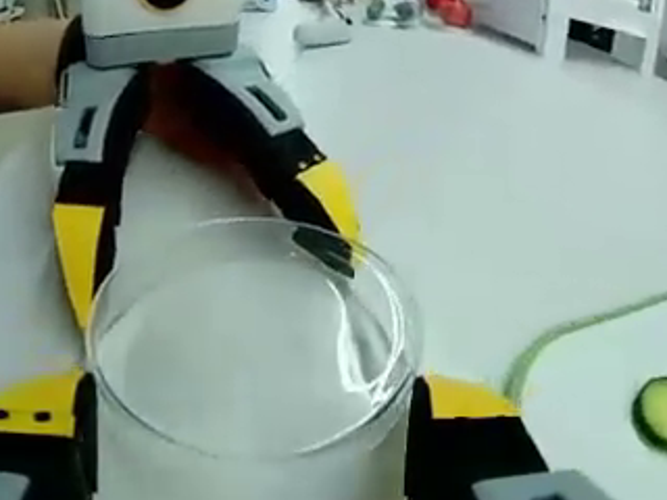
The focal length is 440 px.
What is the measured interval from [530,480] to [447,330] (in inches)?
3.97

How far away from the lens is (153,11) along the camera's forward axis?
161mm

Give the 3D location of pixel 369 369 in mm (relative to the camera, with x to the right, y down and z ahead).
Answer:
(14, 42, 149)

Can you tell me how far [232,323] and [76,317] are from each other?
0.198 feet

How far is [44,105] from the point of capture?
29.7 centimetres

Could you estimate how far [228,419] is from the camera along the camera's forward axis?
126 millimetres

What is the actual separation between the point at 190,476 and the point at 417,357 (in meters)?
0.09

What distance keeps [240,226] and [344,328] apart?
2.56 inches

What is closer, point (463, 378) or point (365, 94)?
point (463, 378)

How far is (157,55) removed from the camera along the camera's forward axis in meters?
0.18

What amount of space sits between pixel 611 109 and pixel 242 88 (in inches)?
19.76

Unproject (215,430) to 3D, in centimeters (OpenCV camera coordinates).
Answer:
(-3.3, 5.6, 12.2)

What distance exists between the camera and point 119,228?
0.637ft

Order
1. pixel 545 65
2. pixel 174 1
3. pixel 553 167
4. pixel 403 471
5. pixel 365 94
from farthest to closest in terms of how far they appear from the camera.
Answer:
pixel 545 65 > pixel 365 94 > pixel 553 167 > pixel 174 1 > pixel 403 471

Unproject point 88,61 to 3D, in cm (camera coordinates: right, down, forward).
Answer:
(-11.6, -8.8, 17.2)

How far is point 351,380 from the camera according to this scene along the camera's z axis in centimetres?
14.4

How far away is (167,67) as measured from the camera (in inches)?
8.11

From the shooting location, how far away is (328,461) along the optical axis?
11.9 cm

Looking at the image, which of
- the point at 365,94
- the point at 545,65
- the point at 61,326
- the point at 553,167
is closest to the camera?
the point at 61,326

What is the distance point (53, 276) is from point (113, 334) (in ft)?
0.15

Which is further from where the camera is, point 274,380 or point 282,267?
point 282,267

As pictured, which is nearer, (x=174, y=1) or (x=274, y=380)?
(x=274, y=380)

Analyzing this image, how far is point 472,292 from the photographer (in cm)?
18.5
